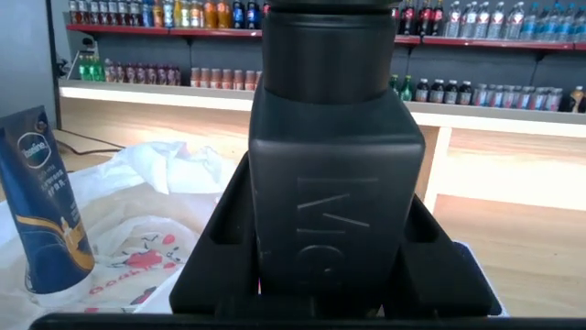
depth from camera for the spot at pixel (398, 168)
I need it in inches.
It's roughly 2.5 in from the lens.
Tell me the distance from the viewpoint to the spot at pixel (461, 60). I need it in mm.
1812 mm or so.
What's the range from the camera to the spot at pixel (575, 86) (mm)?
The spot at pixel (575, 86) sits about 1735 mm away.
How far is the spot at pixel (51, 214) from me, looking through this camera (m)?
0.258 m from the camera.
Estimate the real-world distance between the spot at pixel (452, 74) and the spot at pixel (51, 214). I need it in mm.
roughly 2101 mm
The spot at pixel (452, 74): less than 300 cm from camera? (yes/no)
Yes
